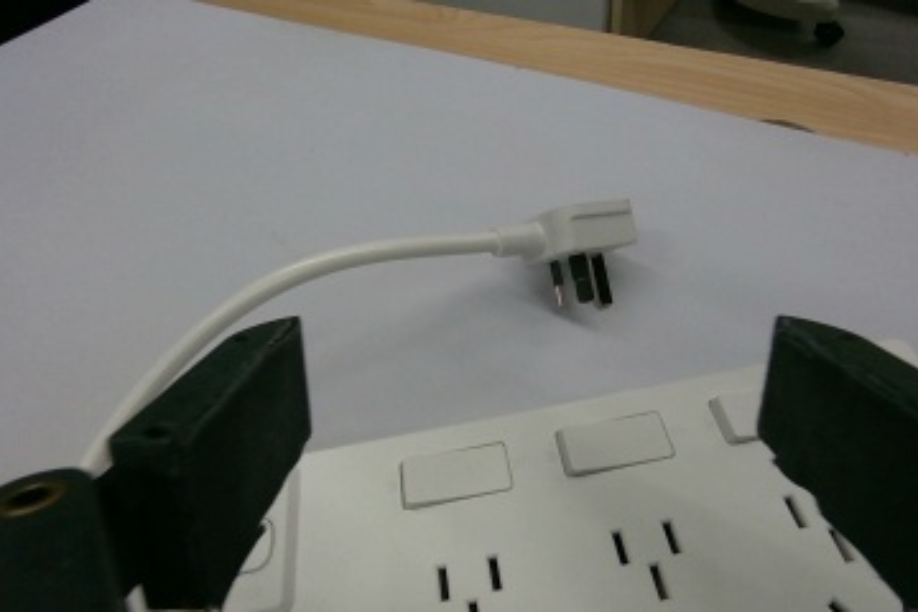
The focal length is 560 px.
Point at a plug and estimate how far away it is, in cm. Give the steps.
Position in the image: (590, 228)
Endpoints: (581, 205), (581, 302)
Size in pixels = 302 - 205 = 97 px
Real size ~ 3.4 cm
Depth = focal length * real size / size in pixels = 560 * 3.4 / 97 = 19.6 cm
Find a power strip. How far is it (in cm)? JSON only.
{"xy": [613, 503], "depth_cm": 14.0}
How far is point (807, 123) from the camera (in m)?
0.30
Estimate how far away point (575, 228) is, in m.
0.19
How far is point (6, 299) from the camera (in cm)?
25.0
